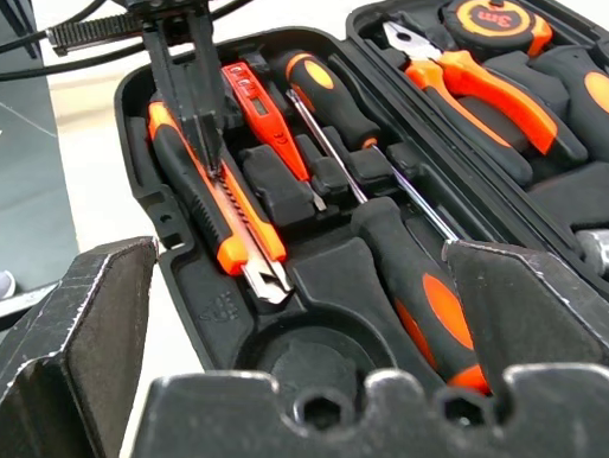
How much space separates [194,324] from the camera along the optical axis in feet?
0.59

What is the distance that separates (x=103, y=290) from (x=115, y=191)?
225mm

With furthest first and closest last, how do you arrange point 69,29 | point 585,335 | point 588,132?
point 588,132
point 69,29
point 585,335

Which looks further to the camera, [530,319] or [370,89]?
[370,89]

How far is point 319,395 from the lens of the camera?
5.2 cm

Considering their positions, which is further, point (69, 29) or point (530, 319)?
point (69, 29)

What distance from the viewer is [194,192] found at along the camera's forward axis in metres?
0.21

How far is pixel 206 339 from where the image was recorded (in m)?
0.18

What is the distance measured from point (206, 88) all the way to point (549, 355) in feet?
0.65

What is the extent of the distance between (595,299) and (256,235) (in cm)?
15.3

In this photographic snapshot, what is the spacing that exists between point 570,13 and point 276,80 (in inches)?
7.68

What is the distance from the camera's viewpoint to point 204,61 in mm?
225

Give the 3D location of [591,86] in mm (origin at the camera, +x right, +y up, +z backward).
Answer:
(157, 78, -268)

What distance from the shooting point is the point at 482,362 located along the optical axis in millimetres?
92

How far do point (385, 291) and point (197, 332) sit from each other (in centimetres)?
8.1

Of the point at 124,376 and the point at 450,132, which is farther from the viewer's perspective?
the point at 450,132

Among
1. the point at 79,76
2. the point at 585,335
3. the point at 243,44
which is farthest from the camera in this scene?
the point at 79,76

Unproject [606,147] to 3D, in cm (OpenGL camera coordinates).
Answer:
(15.1, 4.1, -24.6)

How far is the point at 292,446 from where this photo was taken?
45 mm

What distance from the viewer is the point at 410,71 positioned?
0.921 feet

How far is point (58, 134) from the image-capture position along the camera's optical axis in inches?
12.31

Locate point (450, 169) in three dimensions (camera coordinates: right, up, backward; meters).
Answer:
(0.069, 0.028, -0.229)

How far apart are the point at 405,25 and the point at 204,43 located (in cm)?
16.0
